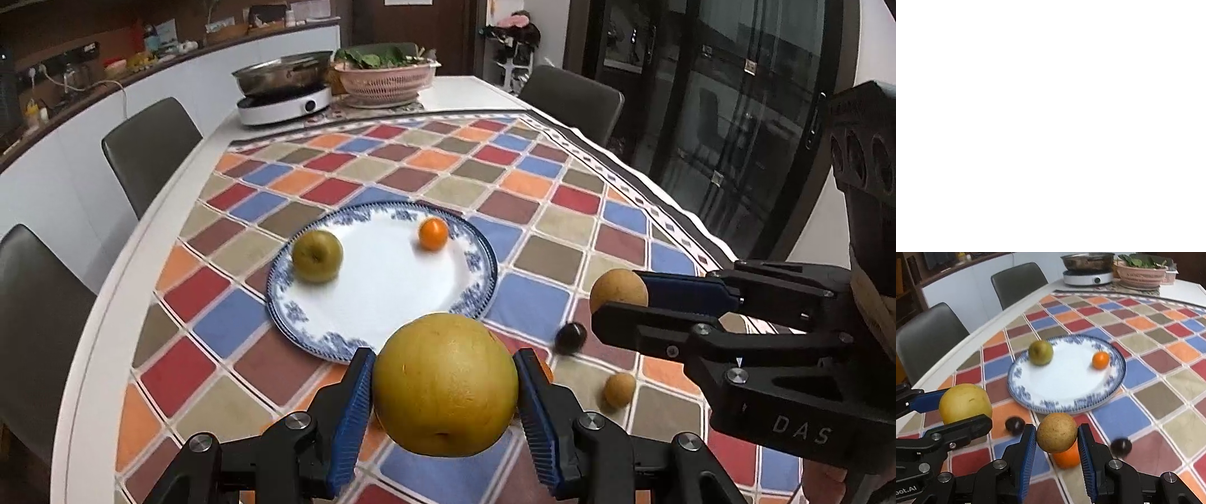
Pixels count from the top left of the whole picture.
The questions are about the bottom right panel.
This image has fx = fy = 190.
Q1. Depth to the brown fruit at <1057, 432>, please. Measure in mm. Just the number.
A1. 110

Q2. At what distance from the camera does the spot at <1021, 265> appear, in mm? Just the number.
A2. 945

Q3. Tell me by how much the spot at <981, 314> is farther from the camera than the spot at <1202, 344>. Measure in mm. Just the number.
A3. 822

